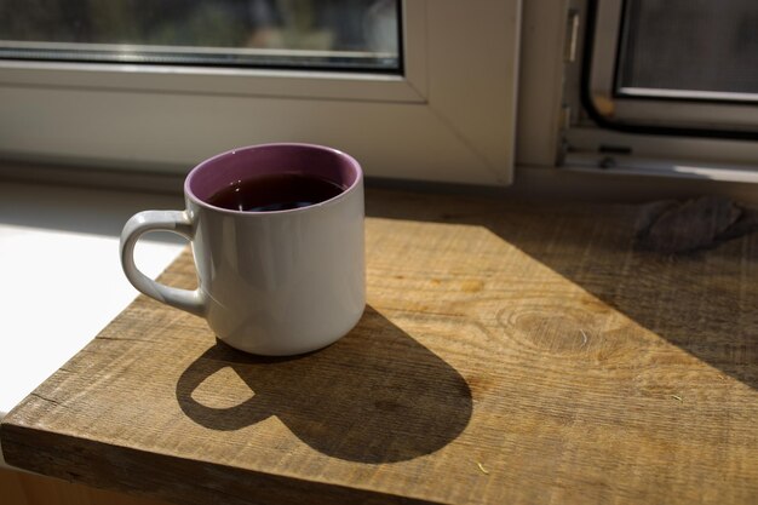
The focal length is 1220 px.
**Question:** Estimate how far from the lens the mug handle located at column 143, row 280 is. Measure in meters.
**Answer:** about 0.608 m

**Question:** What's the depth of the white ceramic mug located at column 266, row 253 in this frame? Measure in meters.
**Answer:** about 0.579 m

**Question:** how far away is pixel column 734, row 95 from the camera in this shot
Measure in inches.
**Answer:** about 28.9 in

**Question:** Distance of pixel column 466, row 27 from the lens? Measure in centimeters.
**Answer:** about 72.2 cm

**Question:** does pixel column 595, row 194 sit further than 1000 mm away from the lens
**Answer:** no

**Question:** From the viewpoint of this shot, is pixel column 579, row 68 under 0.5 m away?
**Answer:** no

